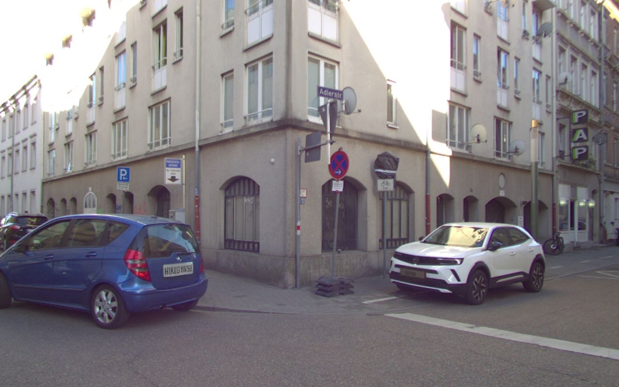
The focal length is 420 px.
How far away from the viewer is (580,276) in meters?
13.5

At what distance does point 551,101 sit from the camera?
20590 mm

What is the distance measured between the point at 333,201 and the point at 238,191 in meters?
2.45

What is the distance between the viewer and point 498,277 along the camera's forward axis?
877cm

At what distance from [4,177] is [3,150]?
220 centimetres

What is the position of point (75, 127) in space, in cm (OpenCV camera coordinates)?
(-1165, -323, 1989)

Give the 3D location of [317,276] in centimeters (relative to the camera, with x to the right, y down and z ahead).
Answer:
(16, 185, 959)

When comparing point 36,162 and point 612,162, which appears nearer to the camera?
point 36,162

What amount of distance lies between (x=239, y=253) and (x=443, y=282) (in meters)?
5.02

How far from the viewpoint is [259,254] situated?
10157 mm

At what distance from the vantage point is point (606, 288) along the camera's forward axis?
35.7 ft

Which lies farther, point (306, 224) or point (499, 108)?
point (499, 108)

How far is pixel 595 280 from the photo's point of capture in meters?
12.7

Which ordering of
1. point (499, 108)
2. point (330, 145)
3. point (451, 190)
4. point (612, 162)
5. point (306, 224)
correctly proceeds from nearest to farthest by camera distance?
point (330, 145) < point (306, 224) < point (451, 190) < point (499, 108) < point (612, 162)

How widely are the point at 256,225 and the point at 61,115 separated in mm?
17183

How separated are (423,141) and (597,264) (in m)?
9.35

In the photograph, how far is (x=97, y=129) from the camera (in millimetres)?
17639

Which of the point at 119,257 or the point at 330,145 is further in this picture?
the point at 330,145

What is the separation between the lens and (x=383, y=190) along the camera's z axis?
11.0m

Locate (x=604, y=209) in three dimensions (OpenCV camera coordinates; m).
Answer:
(16.39, 0.88, 25.35)

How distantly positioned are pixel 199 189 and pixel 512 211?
12.9 meters

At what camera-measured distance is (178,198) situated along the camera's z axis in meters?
12.2

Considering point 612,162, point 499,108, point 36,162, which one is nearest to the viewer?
point 499,108
